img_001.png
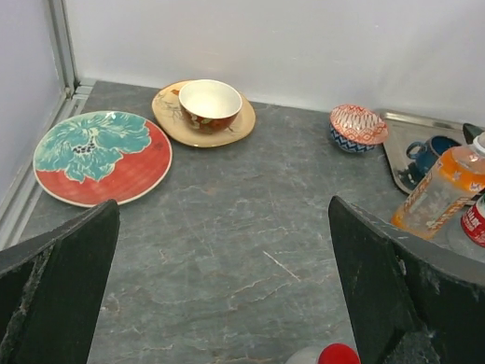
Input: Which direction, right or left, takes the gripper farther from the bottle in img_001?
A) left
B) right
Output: A
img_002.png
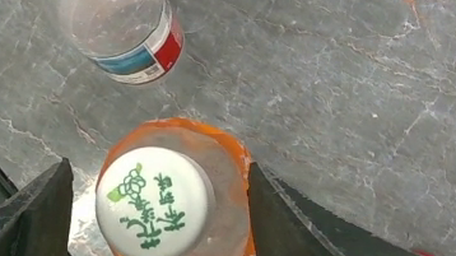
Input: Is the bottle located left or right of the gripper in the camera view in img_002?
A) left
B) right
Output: A
